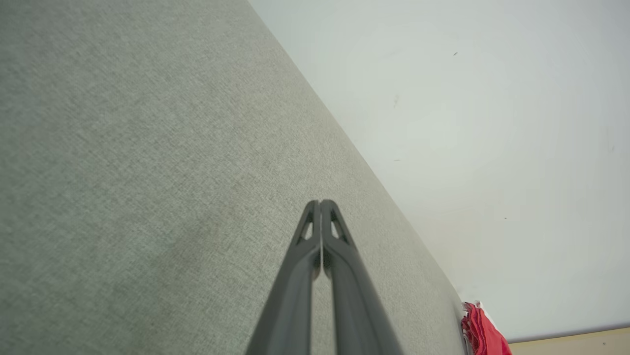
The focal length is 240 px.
The scene depth at the surface at (64,131) is 10.6 centimetres.
A straight line from the surface at (283,243) to the garment at (479,328) would be 46.9 centimetres long.
The garment at (479,328) appears at a camera distance of 41.9 centimetres.
